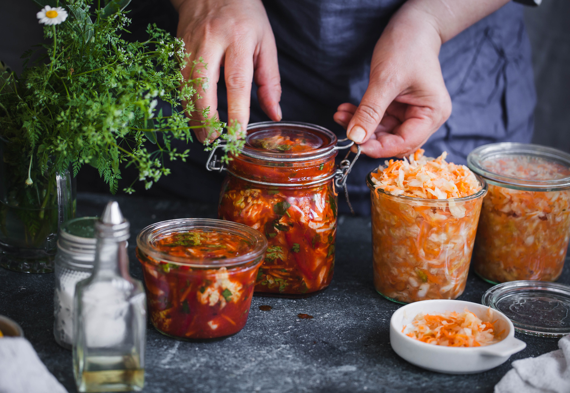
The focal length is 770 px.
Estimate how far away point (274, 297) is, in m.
0.730
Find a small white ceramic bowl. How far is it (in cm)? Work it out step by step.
Location: (452, 353)
Edge pixels: (390, 333), (523, 348)
Apparent size = sqrt((523 - 390)**2 + (348 - 333)**2) = 134 px
True size ~ 10.8 cm
Distance from the camera = focal length * true size / apparent size = 770 * 10.8 / 134 = 62.1 cm
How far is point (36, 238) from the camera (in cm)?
72.3
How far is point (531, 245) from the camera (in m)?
0.754
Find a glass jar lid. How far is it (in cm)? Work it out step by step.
Location: (202, 242)
Edge pixels: (137, 240), (267, 246)
Apparent size = sqrt((267 - 137)**2 + (246 - 240)**2) = 130 px
True size ~ 11.1 cm
Distance from the camera = focal length * true size / apparent size = 770 * 11.1 / 130 = 65.7 cm
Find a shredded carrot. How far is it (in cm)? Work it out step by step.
Location: (423, 228)
Edge pixels: (416, 300), (422, 150)
Apparent size = sqrt((422 - 416)**2 + (300 - 150)**2) = 150 px
True size ~ 13.8 cm
Distance from the camera = focal length * true size / apparent size = 770 * 13.8 / 150 = 70.8 cm
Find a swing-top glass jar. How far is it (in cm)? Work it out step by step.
Location: (287, 202)
Edge pixels: (278, 123), (297, 296)
Apparent size = sqrt((297 - 278)**2 + (296 - 123)**2) = 174 px
True size ~ 15.8 cm
Distance from the camera = focal length * true size / apparent size = 770 * 15.8 / 174 = 69.9 cm
